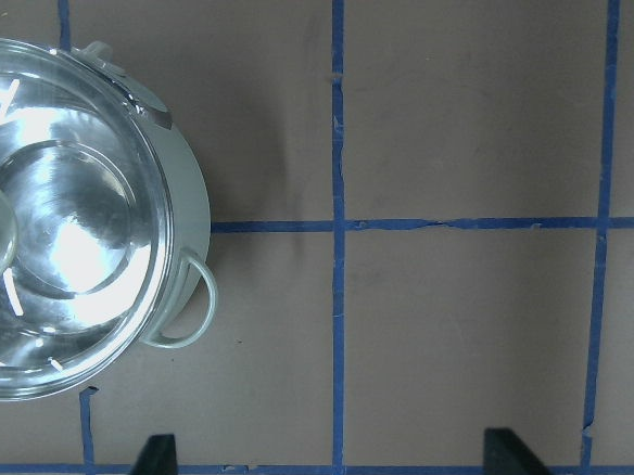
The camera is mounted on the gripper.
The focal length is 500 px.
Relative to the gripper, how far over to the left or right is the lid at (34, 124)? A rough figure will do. Left 0.21 m
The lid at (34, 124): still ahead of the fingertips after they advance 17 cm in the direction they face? Yes
